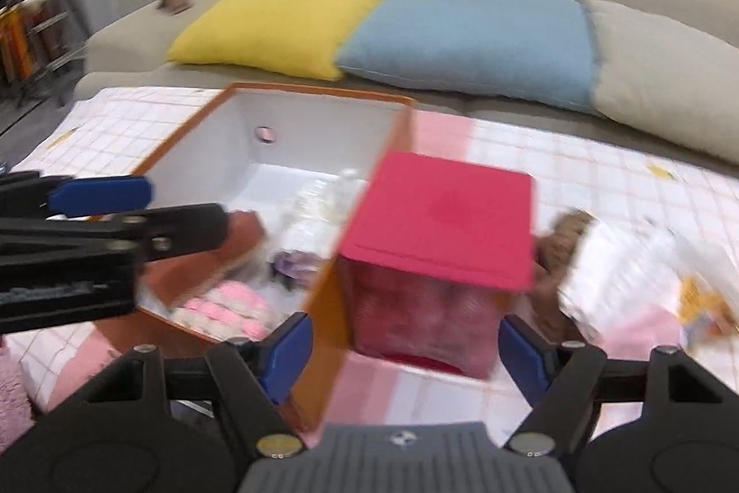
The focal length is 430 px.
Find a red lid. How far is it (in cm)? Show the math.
Pixel: (437, 217)
Edges: (360, 204), (531, 235)
Size in pixels = √((531 − 360)² + (235 − 204)²) = 174 px
Physical size ≈ 11.6 cm
Distance = focal length × physical size ÷ size in pixels = 430 × 11.6 ÷ 174 = 28.7 cm
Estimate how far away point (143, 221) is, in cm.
11.9
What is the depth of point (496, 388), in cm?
31.2
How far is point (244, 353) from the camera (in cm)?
9.6
